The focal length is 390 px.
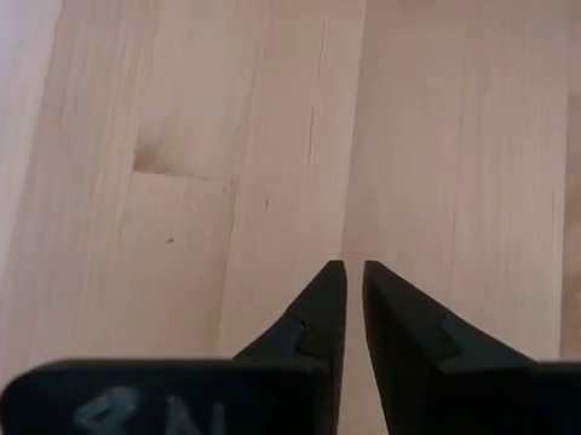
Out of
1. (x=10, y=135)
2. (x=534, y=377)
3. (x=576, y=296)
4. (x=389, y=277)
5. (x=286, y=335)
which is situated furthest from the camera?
(x=10, y=135)

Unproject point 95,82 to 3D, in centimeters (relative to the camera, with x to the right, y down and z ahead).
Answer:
(-8.7, -6.1, 18.4)

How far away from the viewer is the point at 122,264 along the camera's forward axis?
0.172 metres

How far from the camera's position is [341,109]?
0.567 feet

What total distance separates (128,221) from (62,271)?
0.035 metres

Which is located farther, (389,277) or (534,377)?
(389,277)

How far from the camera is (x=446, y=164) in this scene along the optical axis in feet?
0.544

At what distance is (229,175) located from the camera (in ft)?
0.568

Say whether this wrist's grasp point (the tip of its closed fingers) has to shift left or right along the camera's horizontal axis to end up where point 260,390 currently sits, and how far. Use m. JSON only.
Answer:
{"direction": "left", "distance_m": 0.021}

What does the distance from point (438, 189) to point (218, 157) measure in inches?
3.77

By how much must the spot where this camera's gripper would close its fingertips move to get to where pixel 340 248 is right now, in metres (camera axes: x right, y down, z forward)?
(0.002, -0.006, 0.057)

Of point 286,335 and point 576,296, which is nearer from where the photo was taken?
point 286,335

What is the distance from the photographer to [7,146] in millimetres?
183

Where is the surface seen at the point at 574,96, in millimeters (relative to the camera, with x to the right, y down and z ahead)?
(126, -54, 165)

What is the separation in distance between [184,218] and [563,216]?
16.1 centimetres

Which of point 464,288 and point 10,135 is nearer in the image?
point 464,288

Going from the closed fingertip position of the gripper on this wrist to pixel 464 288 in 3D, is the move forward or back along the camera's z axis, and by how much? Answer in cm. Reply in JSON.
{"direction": "forward", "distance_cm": 5.1}

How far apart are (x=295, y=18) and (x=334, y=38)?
2.0cm

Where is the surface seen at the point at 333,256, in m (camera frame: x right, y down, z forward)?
(0.018, 0.016, 0.165)

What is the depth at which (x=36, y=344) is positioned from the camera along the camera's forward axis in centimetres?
17.1

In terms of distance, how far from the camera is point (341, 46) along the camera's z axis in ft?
0.579

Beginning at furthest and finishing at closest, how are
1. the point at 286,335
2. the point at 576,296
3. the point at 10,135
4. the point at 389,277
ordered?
the point at 10,135 → the point at 576,296 → the point at 389,277 → the point at 286,335

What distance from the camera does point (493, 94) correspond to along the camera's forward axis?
168mm

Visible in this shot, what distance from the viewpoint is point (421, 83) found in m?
0.171

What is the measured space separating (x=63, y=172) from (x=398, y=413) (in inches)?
6.64

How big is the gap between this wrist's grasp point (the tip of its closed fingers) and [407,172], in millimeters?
77
